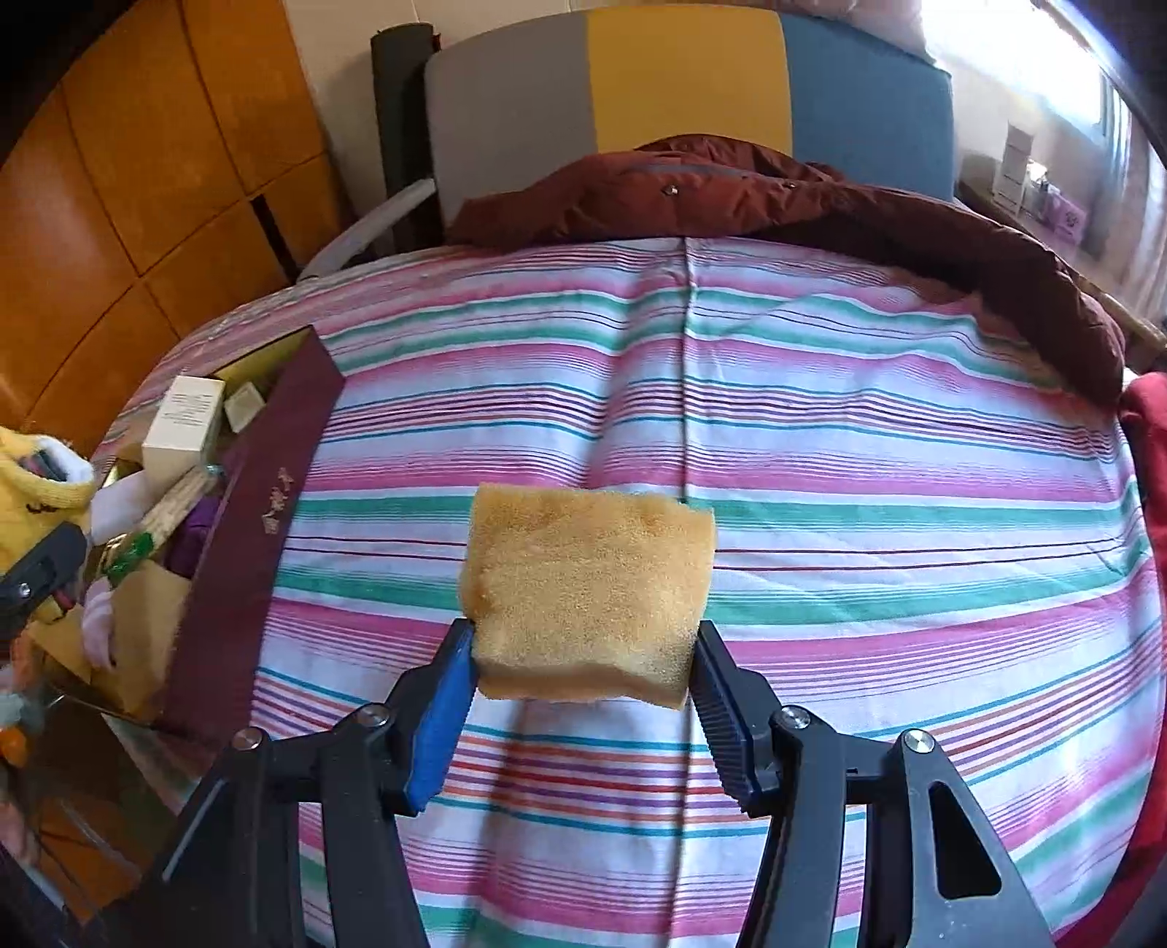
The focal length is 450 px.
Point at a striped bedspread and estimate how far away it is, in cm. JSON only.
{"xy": [933, 551], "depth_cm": 15.8}
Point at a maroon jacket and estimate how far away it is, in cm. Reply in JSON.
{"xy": [691, 186], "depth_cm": 29.3}
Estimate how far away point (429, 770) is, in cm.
6.8
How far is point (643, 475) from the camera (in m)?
0.197
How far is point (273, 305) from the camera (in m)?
0.447
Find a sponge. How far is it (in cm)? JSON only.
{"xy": [581, 591], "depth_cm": 10.9}
